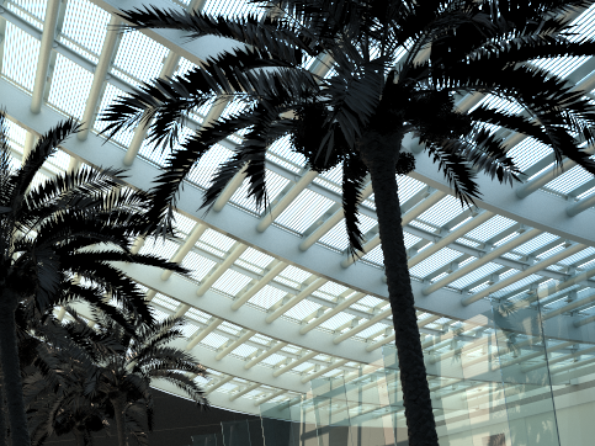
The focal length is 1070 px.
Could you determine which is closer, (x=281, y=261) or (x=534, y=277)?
(x=534, y=277)

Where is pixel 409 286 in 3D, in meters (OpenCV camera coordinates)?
(1.08, 0.60, 10.40)

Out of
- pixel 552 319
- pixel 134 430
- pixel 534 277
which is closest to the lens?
pixel 552 319

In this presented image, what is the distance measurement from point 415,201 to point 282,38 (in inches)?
383

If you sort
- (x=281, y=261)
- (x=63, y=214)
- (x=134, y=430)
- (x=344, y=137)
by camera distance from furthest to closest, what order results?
(x=134, y=430), (x=281, y=261), (x=63, y=214), (x=344, y=137)

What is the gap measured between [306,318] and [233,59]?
58.5 ft

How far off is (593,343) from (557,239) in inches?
428

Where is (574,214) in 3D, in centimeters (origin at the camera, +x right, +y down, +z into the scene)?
(456, -16, 1765)

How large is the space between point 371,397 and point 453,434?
8.30ft

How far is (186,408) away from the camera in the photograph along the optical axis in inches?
1576

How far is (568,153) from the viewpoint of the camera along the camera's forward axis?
945cm

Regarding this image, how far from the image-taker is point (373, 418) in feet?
47.0

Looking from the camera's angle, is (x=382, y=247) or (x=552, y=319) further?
(x=382, y=247)

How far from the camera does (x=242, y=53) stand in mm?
11283

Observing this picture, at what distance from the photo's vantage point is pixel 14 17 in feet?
63.2

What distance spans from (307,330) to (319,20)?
61.8 ft

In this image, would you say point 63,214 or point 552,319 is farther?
point 63,214

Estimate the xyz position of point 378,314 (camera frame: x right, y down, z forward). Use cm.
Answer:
(193, 217, 2571)

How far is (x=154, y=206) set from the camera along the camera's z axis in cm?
1093

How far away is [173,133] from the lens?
11.4 m

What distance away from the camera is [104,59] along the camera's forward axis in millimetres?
18621

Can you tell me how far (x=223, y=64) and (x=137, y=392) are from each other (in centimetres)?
1781

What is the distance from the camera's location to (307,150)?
10502mm
